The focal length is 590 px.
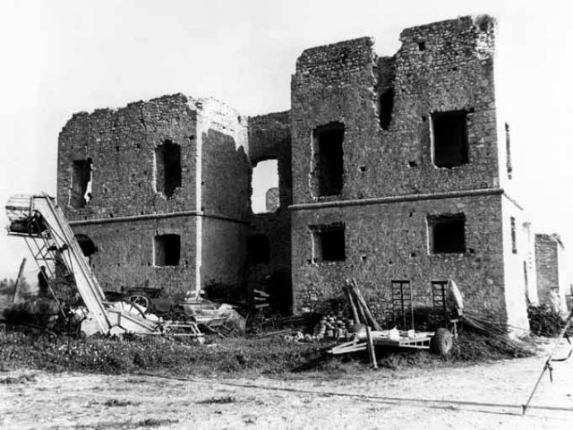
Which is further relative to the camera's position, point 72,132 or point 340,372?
point 72,132

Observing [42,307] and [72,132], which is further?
[72,132]

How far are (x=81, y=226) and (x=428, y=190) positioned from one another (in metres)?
12.5

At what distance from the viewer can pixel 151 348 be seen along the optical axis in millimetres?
13266

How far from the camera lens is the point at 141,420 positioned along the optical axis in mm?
8031

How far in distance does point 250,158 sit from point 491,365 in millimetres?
12621

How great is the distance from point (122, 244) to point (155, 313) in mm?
4360

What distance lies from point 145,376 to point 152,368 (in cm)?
67

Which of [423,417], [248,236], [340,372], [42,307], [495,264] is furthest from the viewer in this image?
[248,236]

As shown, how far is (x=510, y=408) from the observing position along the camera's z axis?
8508 mm

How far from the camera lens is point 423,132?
16250mm

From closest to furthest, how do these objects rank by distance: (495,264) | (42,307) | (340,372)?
(340,372) → (495,264) → (42,307)

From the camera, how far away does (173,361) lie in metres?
12.5

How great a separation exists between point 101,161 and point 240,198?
518 cm

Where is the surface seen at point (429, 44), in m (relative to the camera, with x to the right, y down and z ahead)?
(3.96, -4.72, 16.41)

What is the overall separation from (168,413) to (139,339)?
6.31m

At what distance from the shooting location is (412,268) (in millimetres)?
15898

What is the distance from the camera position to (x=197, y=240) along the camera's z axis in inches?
763

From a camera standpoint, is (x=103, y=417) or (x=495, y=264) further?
(x=495, y=264)

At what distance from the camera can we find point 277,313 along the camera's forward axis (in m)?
18.2

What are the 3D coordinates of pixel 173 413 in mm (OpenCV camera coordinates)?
(-1613, 2825, 8438)

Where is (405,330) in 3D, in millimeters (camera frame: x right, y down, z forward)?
(3064, 2971, 15297)

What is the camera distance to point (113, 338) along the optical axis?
1438 centimetres
